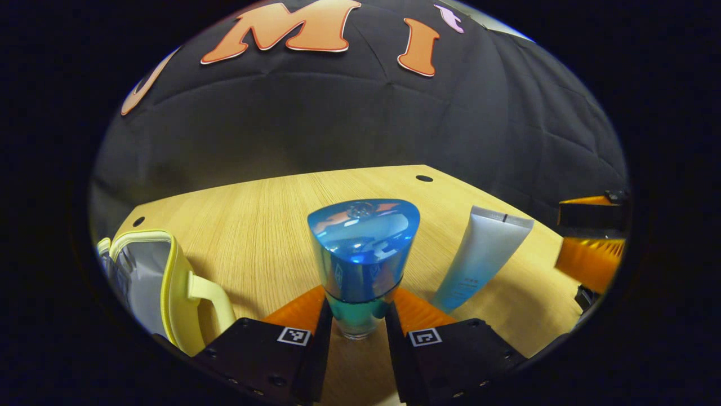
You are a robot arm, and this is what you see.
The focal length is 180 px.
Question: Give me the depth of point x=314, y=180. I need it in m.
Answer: 0.472 meters or so.

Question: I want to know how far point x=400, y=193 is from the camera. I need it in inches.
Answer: 16.7 inches, roughly.

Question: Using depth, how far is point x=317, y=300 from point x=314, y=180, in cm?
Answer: Just about 40.5 centimeters.

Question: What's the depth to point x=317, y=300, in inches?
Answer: Looks like 4.3 inches.

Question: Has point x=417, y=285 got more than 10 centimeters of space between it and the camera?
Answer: yes

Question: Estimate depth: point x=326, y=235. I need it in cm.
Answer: Looks like 6.9 centimeters.

